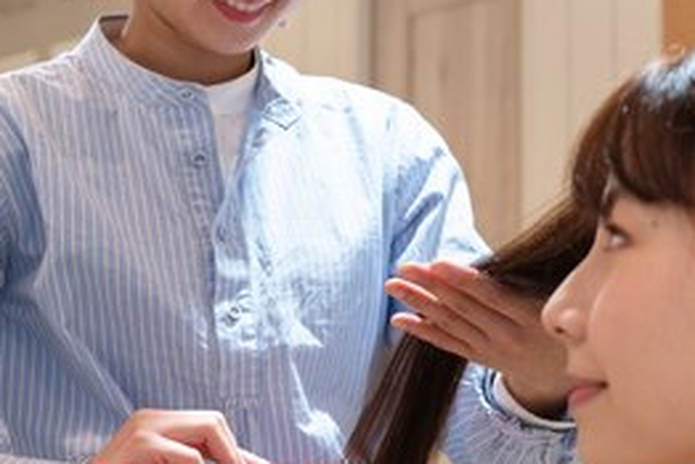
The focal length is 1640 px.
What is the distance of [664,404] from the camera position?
105 cm

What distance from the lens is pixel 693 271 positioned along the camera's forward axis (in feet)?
3.41

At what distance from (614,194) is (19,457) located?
46 centimetres

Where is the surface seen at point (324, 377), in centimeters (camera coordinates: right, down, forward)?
(-2, 12, 136)

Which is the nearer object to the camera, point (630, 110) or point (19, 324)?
point (630, 110)

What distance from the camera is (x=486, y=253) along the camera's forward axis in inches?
55.4

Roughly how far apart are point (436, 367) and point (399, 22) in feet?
12.3

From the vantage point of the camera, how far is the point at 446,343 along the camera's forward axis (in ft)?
4.25

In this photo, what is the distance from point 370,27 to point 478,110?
53 centimetres

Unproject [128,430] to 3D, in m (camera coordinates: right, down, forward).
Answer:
(-0.15, 0.14, 1.13)

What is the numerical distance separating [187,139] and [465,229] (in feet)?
0.93

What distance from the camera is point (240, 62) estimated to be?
4.70 feet

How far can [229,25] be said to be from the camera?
135 cm

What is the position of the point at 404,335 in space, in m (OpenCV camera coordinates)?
(0.05, 0.09, 1.42)

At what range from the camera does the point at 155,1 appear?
1.39 meters

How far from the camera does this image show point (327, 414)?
4.46ft

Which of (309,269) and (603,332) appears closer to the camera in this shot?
(603,332)

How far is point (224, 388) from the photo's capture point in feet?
4.27

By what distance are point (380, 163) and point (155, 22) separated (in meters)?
0.23

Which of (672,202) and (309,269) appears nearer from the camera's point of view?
(672,202)

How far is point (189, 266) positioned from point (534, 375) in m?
0.29
